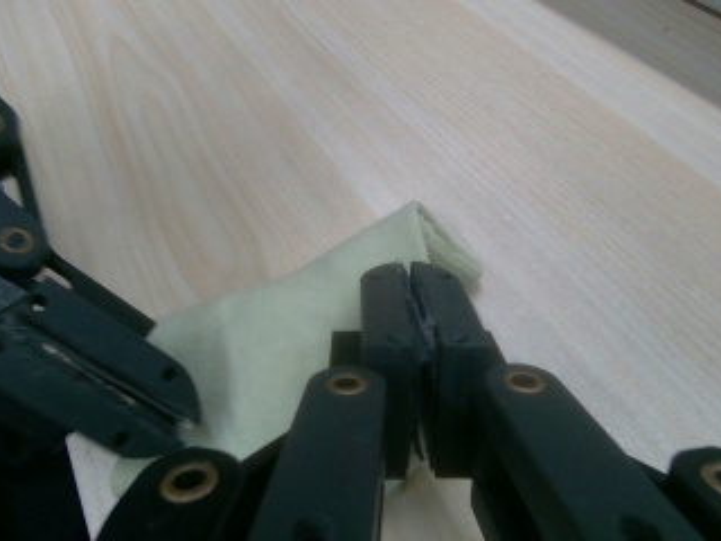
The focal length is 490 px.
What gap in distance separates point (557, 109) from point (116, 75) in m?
0.18

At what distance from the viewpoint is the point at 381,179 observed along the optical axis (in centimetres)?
16.0

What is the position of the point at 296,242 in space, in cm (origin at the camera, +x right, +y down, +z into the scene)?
(-2.0, -0.9, 15.5)

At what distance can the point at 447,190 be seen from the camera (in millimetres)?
153

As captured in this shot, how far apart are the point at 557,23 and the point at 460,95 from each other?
4.8 cm

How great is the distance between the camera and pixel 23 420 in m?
0.09

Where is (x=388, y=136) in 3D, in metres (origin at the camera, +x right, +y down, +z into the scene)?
(0.010, -0.046, 0.168)

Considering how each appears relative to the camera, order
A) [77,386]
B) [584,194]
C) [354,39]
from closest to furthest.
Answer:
[77,386]
[584,194]
[354,39]

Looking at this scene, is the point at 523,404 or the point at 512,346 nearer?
the point at 523,404

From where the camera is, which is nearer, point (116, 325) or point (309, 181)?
point (116, 325)

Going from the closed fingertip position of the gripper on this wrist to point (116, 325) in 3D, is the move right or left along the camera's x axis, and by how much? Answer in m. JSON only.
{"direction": "left", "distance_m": 0.056}

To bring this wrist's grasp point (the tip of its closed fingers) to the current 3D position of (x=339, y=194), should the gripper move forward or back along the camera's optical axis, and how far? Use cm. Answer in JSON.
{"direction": "forward", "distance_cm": 4.8}

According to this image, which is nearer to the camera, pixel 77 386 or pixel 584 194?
pixel 77 386

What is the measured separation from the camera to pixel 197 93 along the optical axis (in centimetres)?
19.7

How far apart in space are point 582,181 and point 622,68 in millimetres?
49

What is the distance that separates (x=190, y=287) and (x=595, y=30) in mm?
165

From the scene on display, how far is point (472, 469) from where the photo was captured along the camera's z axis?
0.07 m

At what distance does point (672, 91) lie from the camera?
0.15 metres

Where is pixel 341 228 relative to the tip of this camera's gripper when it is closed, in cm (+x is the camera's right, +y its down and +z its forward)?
(-1.5, -2.0, 4.2)

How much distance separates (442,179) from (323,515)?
0.12 m

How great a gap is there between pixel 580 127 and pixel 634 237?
0.138ft

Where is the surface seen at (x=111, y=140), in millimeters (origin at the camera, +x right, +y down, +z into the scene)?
(-99, -52, 194)

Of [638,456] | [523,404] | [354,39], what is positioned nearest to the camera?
[523,404]

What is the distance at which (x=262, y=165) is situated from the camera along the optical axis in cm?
17.3

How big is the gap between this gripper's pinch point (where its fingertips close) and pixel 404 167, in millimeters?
63

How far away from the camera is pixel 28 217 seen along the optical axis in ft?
0.29

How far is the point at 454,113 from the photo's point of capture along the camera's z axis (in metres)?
0.17
